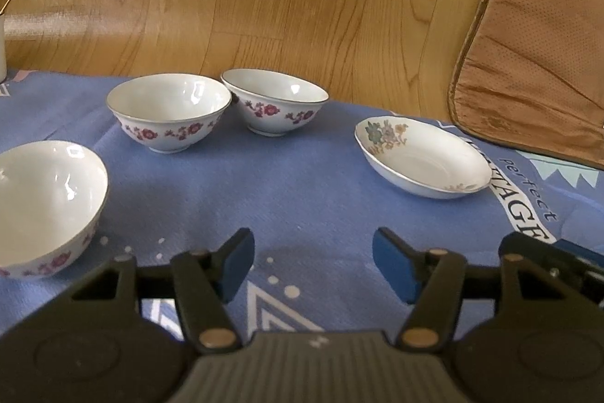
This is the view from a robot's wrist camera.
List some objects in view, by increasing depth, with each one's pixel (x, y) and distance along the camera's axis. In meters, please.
- white floral bowl: [271, 103]; 0.245 m
- white floral bowl: [164, 113]; 0.251 m
- white floral plate: [419, 158]; 0.294 m

